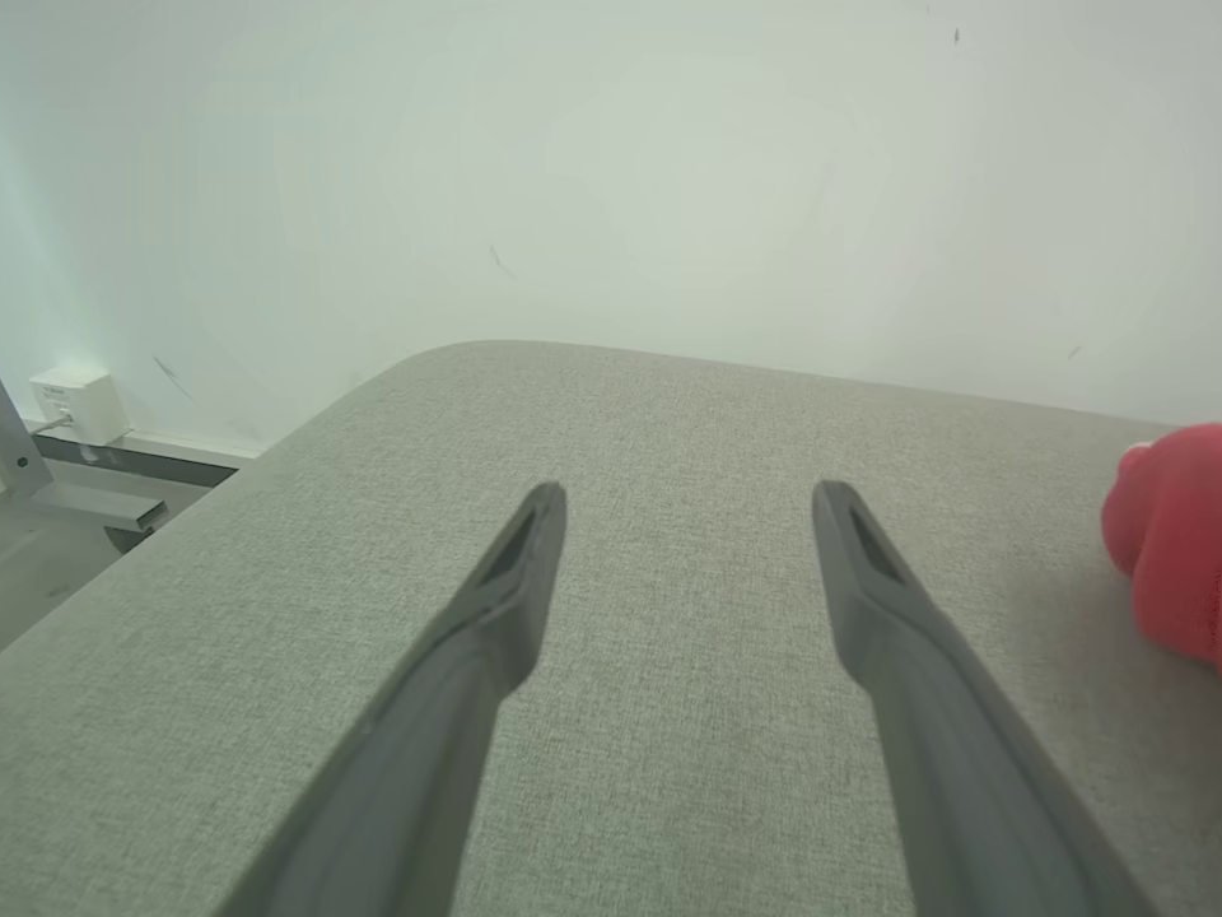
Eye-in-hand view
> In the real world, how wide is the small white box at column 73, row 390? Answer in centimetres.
My estimate is 9.4 centimetres.
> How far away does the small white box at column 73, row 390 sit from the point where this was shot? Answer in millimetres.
Close to 732 millimetres.
